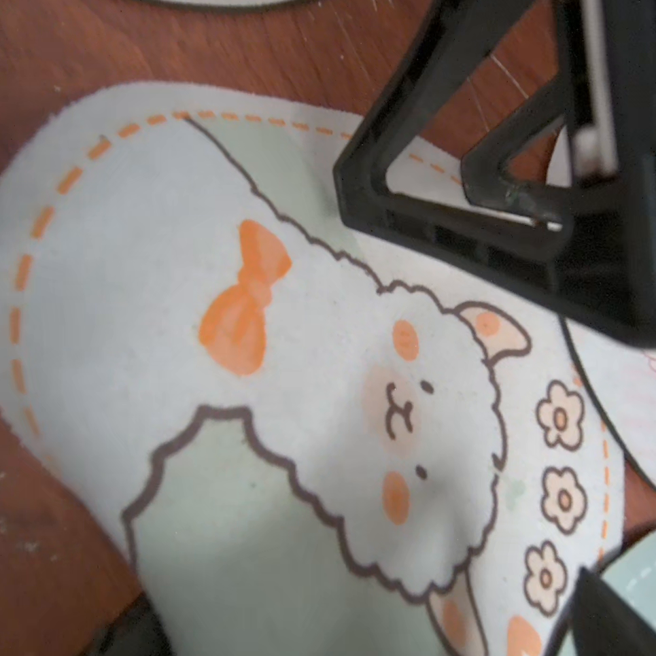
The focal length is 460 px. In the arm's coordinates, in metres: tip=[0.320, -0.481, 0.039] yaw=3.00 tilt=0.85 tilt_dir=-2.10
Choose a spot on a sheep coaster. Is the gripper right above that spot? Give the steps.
Sheep coaster: at (230, 349)
Spot straight below the gripper: (348, 571)
Gap right in the image: about -0.033 m
Gap up in the image: about 0.047 m
Image right, in the arm's axes = (cos(yaw), sin(yaw)) = (cos(3.00), sin(3.00)) = (-0.990, 0.141)
Image up, in the arm's axes = (-sin(yaw), cos(yaw)) = (-0.141, -0.990)
Move = gap right * image right + gap up * image up = -0.033 * (-0.990, 0.141) + 0.047 * (-0.141, -0.990) = (0.026, -0.051) m
Target = tip + move = (0.320, -0.481) + (0.026, -0.051) = (0.346, -0.532) m
Length of the move = sqrt(0.026^2 + (-0.051)^2) = 0.057 m
Lined up (within 0.02 m)? 0.057 >= 0.02, so no
